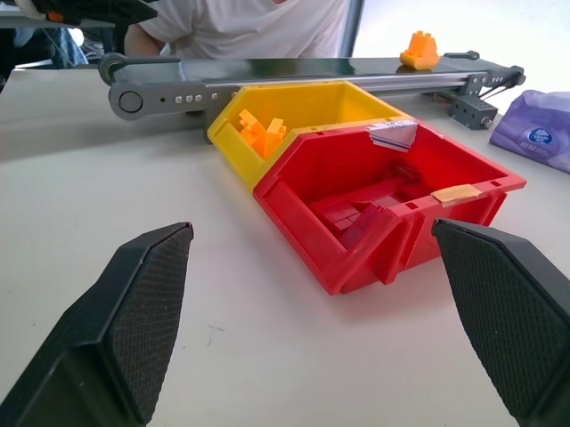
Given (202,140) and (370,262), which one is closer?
(370,262)

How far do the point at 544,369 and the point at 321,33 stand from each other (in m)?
0.938

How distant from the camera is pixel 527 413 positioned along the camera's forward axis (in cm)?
6.5

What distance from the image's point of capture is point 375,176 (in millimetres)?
368

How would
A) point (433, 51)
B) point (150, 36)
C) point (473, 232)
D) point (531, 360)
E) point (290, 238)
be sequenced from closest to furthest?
point (531, 360) < point (473, 232) < point (290, 238) < point (433, 51) < point (150, 36)

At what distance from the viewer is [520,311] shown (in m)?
0.067

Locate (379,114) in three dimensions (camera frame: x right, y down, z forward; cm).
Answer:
(10.8, -10.6, 38.3)

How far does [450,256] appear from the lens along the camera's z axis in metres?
0.095

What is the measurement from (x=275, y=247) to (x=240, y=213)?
2.08 inches

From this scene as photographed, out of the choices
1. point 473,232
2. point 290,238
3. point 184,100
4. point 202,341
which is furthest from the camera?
point 184,100

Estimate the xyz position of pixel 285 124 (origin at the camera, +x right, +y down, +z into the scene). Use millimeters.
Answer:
(6, -106, 427)

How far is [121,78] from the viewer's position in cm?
37.3

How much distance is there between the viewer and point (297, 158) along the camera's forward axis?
0.305 metres

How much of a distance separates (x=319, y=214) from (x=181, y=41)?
2.217 feet

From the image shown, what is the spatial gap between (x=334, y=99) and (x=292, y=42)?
1.591 ft

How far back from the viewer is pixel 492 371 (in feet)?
0.247

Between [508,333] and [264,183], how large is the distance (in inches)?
9.92

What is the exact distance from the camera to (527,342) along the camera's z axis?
6.5 cm

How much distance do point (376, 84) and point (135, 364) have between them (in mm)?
557

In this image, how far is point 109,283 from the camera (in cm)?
6.7

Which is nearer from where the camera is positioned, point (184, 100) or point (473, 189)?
point (473, 189)

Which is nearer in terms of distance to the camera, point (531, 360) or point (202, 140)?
point (531, 360)

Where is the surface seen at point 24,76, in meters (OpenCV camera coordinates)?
(-0.403, -0.213, 0.550)
